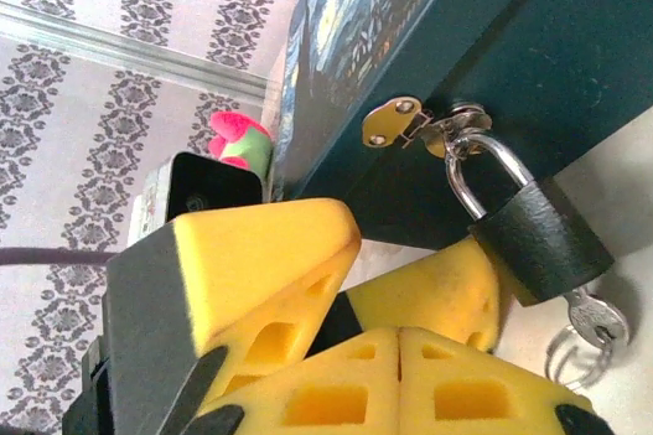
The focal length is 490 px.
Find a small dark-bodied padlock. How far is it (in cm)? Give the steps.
Position in the image: (535, 237)
Edge pixels: (461, 133), (573, 289)
Size in pixels = sqrt((573 - 461)^2 + (289 - 133)^2) = 192 px
Real size: about 4.8 cm
Distance from the camera = focal length * real size / size in pixels = 490 * 4.8 / 192 = 12.2 cm
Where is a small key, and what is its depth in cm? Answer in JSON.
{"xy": [596, 319], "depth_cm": 13.2}
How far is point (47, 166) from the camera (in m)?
0.701
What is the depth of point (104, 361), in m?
0.130
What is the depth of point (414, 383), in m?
0.069
